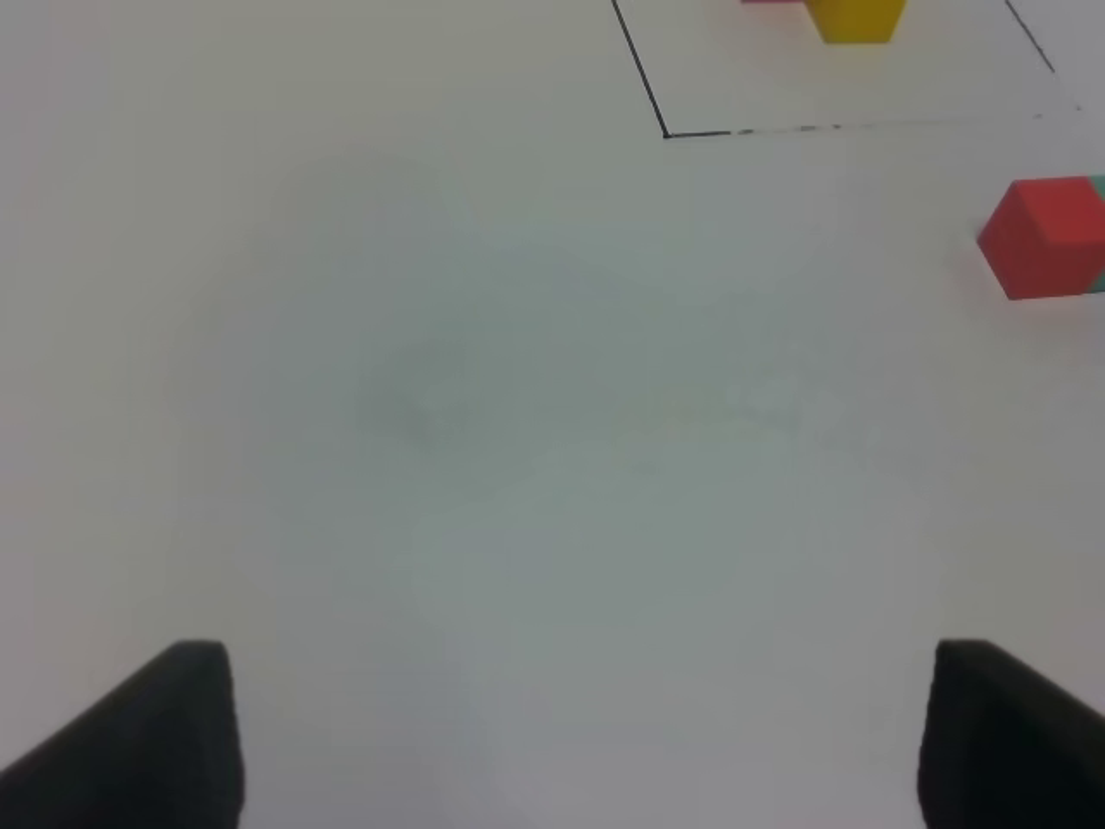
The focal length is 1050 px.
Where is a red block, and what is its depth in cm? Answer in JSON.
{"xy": [1041, 240], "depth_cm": 47.3}
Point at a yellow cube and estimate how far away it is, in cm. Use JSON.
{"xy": [841, 25], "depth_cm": 58.5}
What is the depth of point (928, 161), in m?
0.54
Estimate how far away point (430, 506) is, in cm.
39.8
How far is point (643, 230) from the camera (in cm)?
49.2
